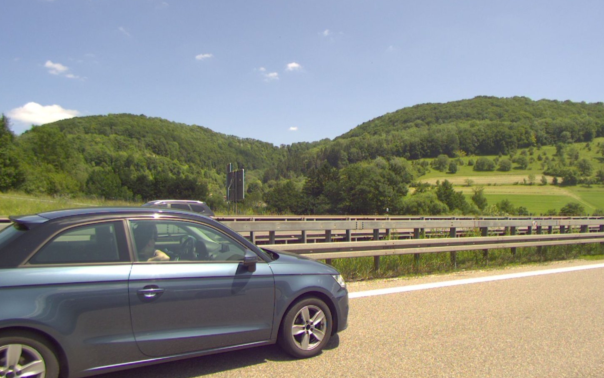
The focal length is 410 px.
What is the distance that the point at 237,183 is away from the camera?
28.5 metres

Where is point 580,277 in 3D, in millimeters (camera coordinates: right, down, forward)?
(5660, 1748, 8782)

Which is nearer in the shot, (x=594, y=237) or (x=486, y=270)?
(x=486, y=270)

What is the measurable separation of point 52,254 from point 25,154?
6709 cm

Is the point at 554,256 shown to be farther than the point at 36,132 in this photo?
No

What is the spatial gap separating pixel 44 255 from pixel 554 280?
889 cm

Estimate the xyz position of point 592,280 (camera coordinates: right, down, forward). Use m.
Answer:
(5.70, 1.74, 8.52)

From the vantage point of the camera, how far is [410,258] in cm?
983

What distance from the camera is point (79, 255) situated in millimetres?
2990

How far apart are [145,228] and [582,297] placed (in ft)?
22.8

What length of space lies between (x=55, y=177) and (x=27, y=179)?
3.31 m

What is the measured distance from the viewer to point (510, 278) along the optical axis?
8.57 meters

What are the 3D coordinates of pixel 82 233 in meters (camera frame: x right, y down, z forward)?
(-2.12, 0.42, 3.80)

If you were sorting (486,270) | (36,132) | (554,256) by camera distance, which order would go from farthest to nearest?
(36,132) > (554,256) > (486,270)

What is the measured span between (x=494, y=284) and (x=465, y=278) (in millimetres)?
531

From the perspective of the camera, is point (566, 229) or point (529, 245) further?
point (566, 229)

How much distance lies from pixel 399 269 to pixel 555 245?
677cm

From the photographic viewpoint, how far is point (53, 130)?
6201 cm

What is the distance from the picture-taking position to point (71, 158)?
62189mm

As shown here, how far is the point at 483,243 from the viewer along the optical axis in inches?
427

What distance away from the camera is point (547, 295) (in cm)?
696

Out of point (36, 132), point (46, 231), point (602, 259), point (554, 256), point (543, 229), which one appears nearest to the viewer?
point (46, 231)

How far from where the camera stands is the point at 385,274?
9.30 metres
